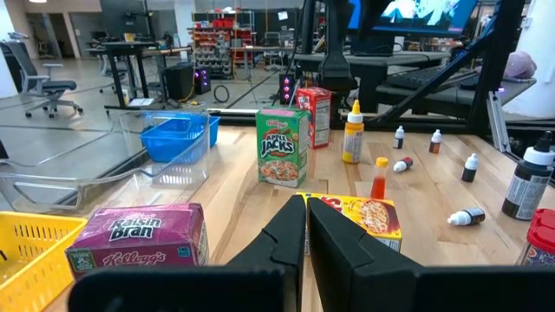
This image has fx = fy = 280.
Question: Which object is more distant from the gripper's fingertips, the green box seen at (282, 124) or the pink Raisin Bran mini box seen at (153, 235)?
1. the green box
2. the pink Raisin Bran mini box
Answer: 1

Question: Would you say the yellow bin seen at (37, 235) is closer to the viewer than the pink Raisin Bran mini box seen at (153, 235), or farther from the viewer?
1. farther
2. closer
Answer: 1

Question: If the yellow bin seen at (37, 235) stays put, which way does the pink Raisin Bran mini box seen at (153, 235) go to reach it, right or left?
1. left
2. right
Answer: 1

